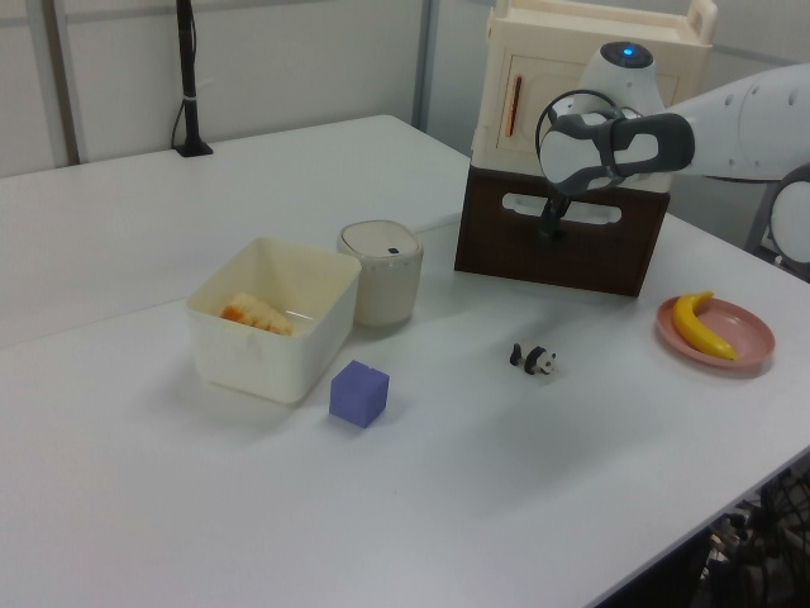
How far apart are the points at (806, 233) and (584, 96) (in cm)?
47.0
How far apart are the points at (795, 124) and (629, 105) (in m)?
0.313
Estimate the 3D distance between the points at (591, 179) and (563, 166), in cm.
3.8
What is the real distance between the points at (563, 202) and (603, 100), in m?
0.204
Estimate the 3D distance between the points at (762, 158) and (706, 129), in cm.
6.6
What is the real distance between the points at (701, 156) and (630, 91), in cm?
21.8
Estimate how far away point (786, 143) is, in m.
0.706
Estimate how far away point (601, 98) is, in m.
1.008
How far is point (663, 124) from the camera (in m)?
0.808
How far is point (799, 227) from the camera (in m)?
0.628
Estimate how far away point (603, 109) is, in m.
1.019
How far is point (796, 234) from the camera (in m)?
0.632
